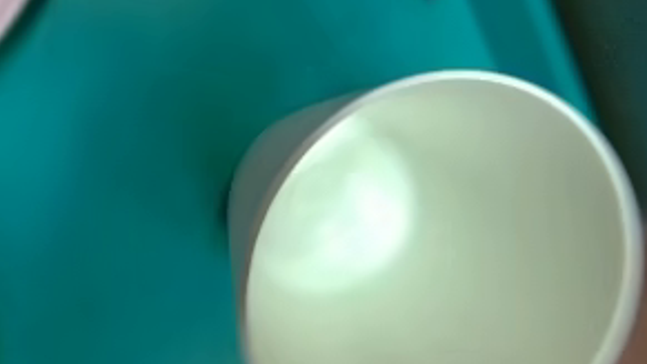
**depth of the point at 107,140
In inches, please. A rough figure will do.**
8in

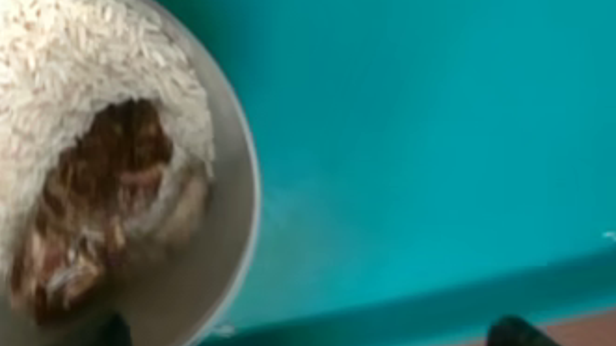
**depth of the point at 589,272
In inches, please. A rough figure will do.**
9in

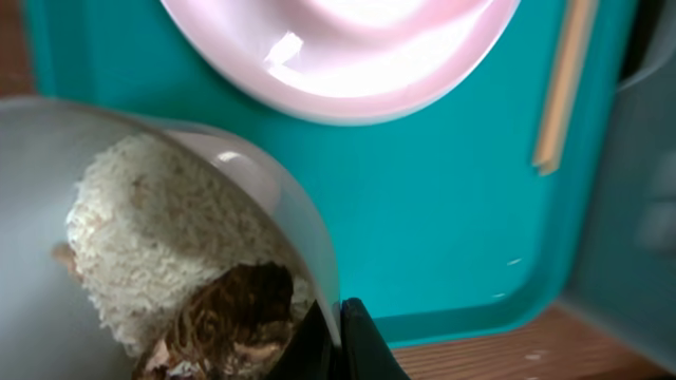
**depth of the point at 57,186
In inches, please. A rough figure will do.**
4in

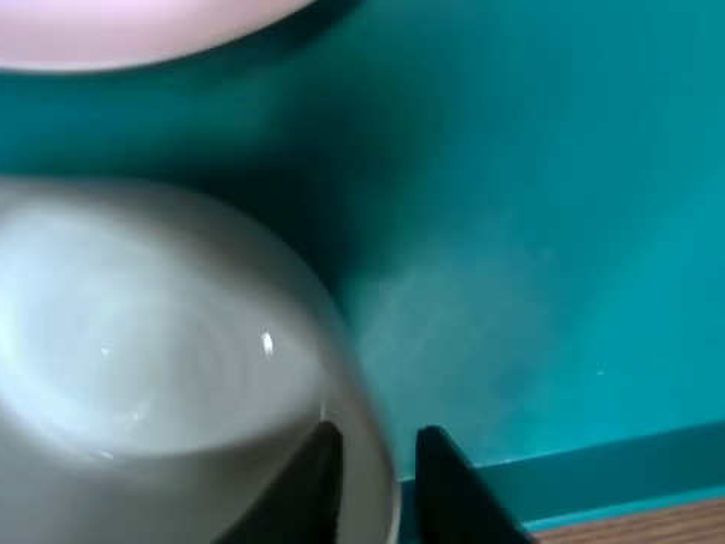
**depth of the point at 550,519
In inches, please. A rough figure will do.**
6in

